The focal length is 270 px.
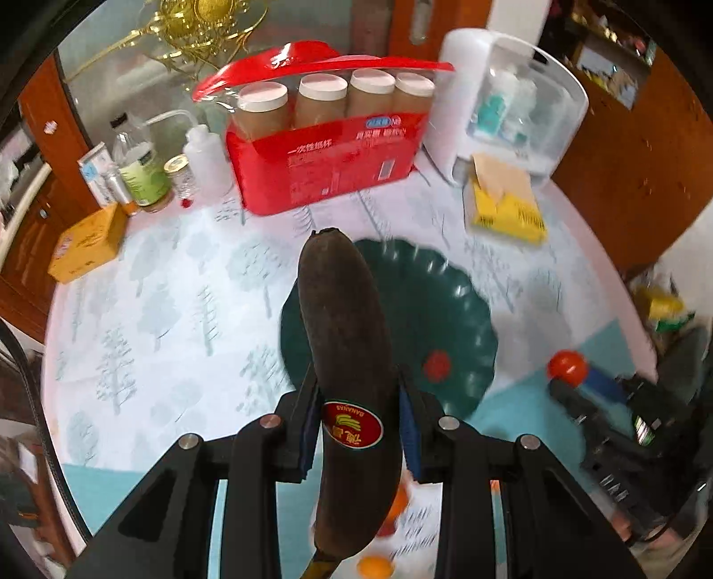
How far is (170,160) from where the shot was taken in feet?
1.145

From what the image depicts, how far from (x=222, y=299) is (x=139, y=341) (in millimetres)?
138

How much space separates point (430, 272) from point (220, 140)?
14.71 inches

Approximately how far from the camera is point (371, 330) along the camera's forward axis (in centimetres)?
10.6

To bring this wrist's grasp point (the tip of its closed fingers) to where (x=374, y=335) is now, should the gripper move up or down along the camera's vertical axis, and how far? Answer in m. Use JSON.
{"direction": "up", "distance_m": 0.022}

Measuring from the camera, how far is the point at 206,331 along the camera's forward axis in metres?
0.297

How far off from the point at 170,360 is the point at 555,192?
2.670 ft

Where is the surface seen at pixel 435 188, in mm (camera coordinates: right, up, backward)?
(141, 199, -437)

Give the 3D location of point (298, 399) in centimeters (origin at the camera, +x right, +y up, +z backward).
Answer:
(-2.0, -3.4, -9.1)

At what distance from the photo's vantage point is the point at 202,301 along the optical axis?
0.314 meters

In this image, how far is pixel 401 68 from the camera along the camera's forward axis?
0.249 meters

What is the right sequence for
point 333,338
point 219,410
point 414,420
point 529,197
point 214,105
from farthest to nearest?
1. point 529,197
2. point 219,410
3. point 214,105
4. point 333,338
5. point 414,420

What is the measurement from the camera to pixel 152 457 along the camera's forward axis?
0.218 metres

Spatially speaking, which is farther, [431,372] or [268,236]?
[268,236]

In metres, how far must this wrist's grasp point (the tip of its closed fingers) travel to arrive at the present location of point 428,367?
0.166

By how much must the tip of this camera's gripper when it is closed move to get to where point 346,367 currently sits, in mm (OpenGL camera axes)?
(-3, 10, 29)

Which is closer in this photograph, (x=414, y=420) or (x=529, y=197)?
(x=414, y=420)

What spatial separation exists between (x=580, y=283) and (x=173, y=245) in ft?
2.276

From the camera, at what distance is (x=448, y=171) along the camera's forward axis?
414 millimetres

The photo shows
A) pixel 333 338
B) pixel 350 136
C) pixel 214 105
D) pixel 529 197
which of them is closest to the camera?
pixel 333 338

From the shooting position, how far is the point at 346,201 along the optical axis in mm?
404

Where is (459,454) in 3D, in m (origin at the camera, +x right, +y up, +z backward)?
(0.031, -0.044, -0.067)

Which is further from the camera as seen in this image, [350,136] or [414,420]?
[350,136]

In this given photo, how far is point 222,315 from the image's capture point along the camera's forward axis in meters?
0.308

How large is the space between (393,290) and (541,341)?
22.7 cm

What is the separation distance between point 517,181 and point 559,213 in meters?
0.210

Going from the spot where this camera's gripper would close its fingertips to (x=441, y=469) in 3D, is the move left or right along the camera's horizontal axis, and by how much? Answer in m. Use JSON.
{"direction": "right", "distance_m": 0.026}
